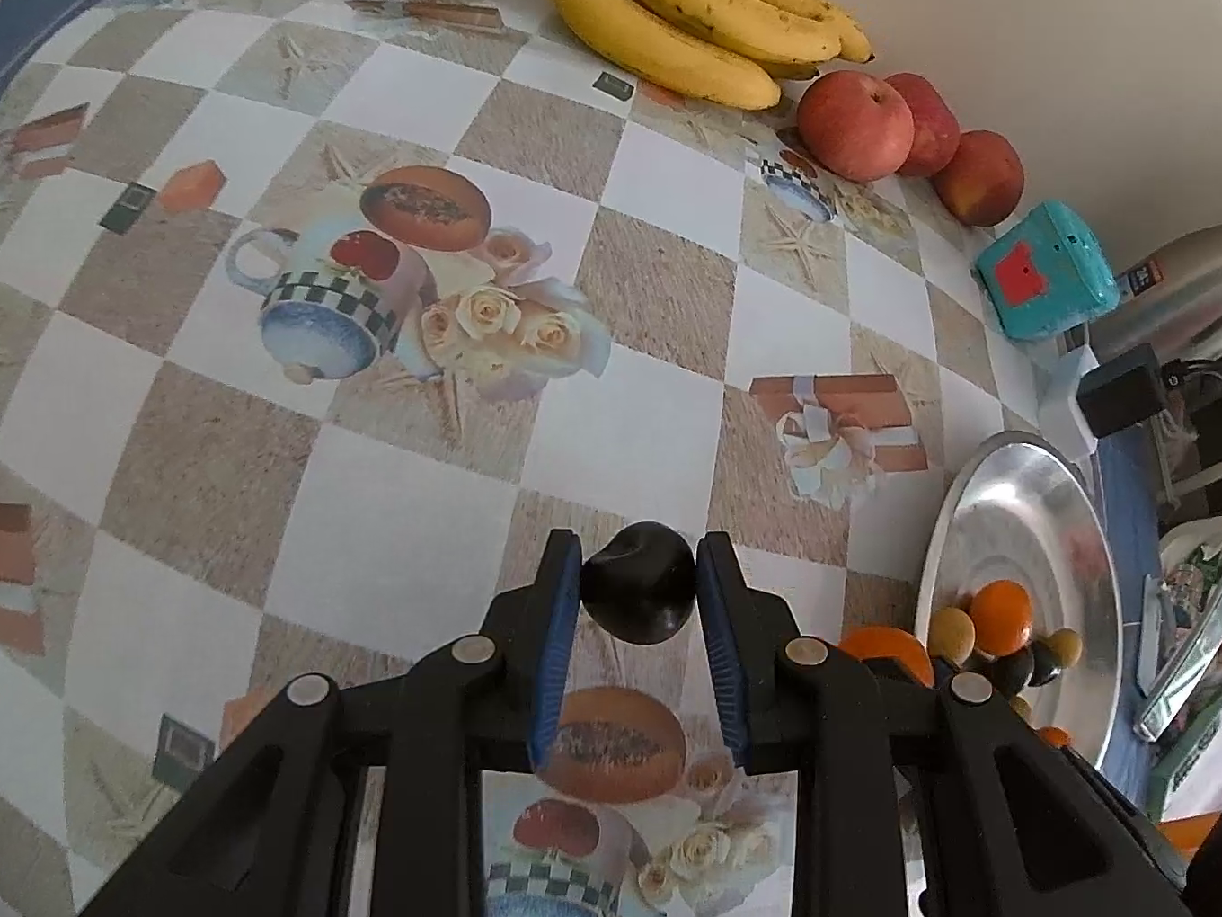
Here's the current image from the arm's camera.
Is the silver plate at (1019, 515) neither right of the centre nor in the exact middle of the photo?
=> No
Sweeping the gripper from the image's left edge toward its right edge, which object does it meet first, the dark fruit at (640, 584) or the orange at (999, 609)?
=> The dark fruit
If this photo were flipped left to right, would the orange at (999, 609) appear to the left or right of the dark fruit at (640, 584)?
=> Left
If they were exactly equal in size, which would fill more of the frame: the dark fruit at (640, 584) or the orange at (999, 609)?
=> The dark fruit
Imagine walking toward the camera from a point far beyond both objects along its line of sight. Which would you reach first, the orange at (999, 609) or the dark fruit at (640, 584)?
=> The orange
